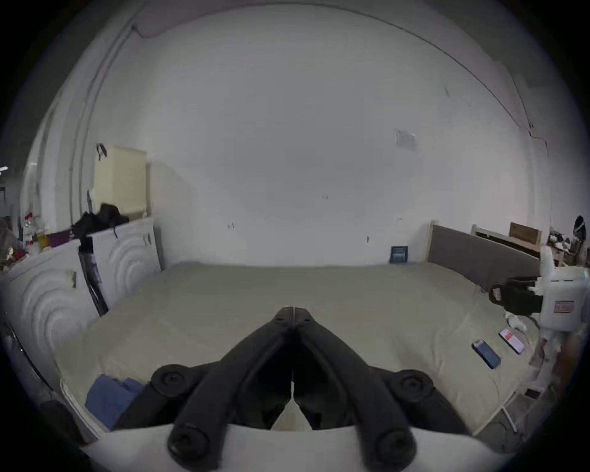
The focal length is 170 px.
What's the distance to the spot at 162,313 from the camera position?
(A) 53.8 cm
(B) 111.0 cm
A
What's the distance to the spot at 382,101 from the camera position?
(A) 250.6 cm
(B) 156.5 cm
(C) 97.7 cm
C
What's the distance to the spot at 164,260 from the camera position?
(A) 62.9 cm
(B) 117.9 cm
B
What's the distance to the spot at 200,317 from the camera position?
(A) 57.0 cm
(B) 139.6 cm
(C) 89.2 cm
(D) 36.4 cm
A
